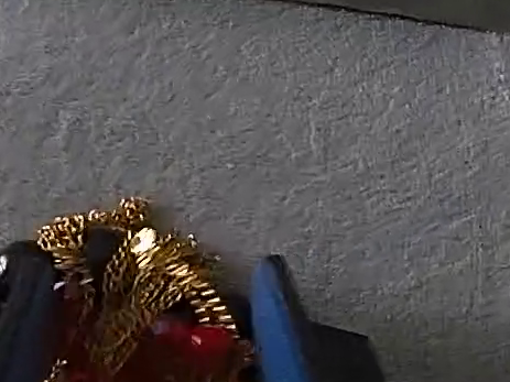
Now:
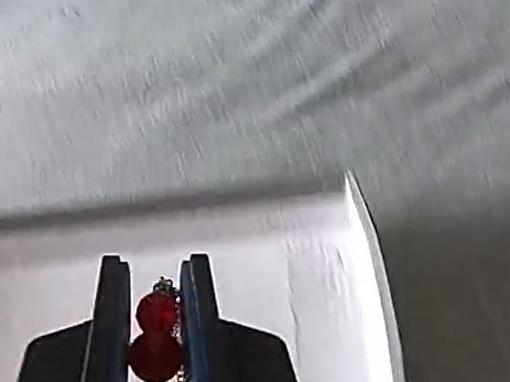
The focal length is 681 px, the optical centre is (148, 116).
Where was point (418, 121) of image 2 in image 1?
out of view
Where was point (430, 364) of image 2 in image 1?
out of view
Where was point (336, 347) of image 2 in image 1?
out of view
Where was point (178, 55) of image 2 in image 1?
out of view
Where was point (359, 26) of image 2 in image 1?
out of view
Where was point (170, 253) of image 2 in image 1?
out of view
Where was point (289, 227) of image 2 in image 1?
out of view
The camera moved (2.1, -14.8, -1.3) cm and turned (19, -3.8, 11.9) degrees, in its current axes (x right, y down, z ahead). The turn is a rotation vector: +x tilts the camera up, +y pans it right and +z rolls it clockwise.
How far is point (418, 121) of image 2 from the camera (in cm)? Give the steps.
In image 1: out of view, so can't triangulate
Depth by eye ≈ 40.2 cm
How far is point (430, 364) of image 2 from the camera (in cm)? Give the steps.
In image 1: out of view, so can't triangulate
Depth by eye ≈ 25.8 cm
